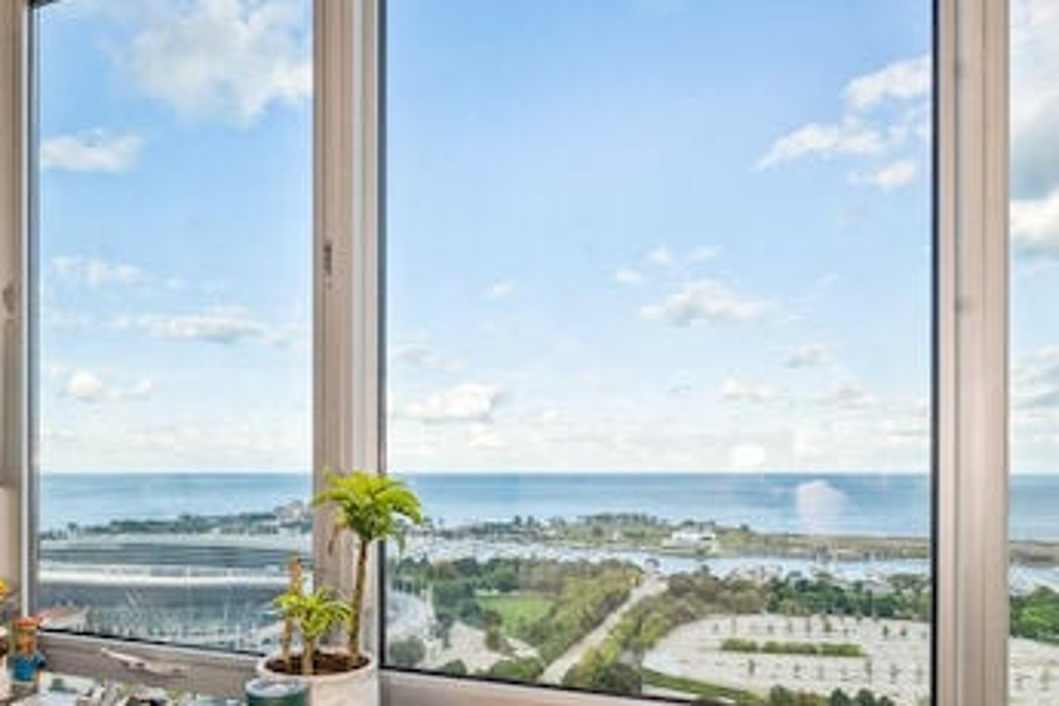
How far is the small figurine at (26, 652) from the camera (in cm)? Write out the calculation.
Opposite edges: (27, 616), (26, 689)
Actual size ≈ 16.6 cm
Size in the image = √((27 - 26)² + (689 - 616)²) = 73 px
Focal length ≈ 800 px
Depth = focal length · actual size / size in the image = 800 · 16.6 / 73 = 181.9 cm
